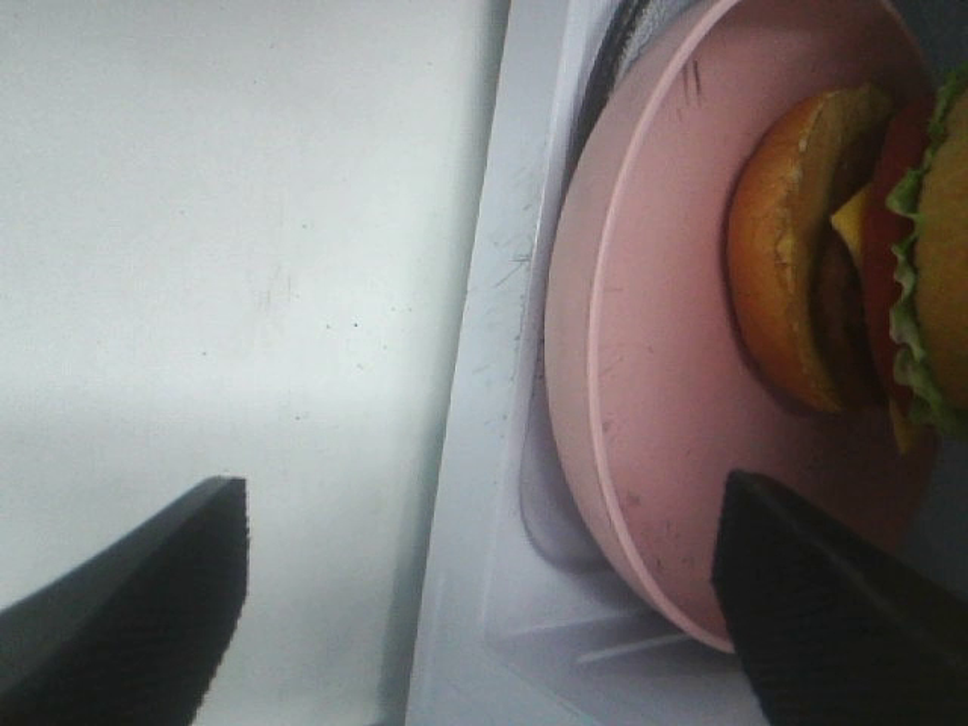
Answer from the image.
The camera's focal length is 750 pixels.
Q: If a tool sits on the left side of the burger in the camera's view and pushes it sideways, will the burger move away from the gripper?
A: Yes.
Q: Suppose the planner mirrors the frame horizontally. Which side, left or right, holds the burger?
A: Left.
